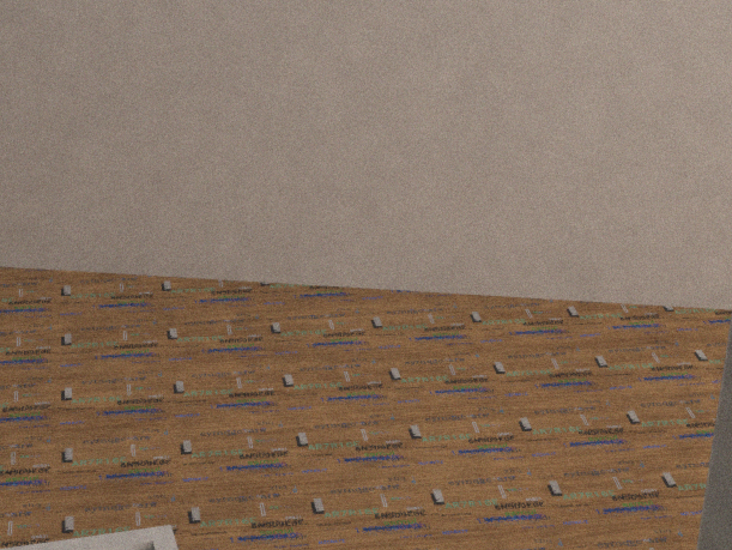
How much distance separates the camera from the spot at pixel (25, 526)? Use m. Return JSON.
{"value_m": 2.5}

Report the point-to-point distance between the spot at pixel (633, 487) and the spot at pixel (337, 523). Use m. Return JSON.
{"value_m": 0.5}

Let me know the depth of the spot at pixel (403, 425). Use m. Return JSON.
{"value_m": 2.7}

Tell me the distance from the viewpoint to the spot at pixel (724, 511). Use m. Return JSON.
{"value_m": 0.6}

